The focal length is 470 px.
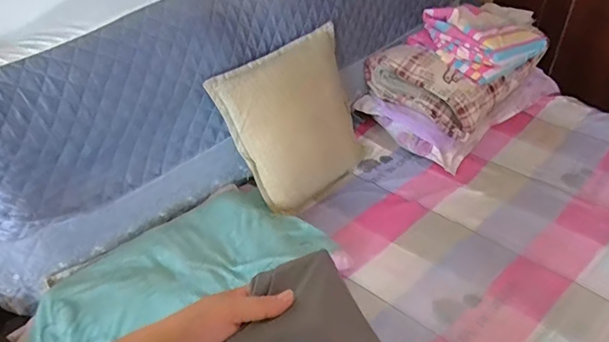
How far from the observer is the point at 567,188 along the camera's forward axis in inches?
53.42

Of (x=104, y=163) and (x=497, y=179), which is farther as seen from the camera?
(x=497, y=179)

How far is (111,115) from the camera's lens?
1.007 metres

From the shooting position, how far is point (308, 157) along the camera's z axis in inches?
50.71

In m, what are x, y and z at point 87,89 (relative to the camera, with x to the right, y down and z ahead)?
(-0.441, -0.166, 0.958)

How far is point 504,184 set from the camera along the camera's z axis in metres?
1.348

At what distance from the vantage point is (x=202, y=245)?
107.4 cm

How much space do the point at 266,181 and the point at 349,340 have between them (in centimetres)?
82.0

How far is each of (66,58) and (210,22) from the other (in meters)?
0.338

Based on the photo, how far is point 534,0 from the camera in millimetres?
2231

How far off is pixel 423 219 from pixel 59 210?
874 millimetres

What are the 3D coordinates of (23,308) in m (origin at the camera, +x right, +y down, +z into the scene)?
(-0.629, 0.309, 1.059)

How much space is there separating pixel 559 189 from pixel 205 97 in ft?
3.351

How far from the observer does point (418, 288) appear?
110.1 cm

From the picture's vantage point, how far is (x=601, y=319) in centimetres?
101.4

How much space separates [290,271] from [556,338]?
800mm

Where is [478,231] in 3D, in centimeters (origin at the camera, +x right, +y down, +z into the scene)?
(44.9, 15.6, 122.2)

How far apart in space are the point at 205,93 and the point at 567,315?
958 mm

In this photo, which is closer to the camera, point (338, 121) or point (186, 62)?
point (186, 62)

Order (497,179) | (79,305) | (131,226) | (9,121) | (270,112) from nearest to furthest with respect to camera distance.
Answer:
(9,121) < (79,305) < (131,226) < (270,112) < (497,179)

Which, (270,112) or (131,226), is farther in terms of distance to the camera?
(270,112)

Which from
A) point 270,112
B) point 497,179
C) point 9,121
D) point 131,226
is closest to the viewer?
point 9,121

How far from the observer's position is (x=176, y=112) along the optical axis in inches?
43.55
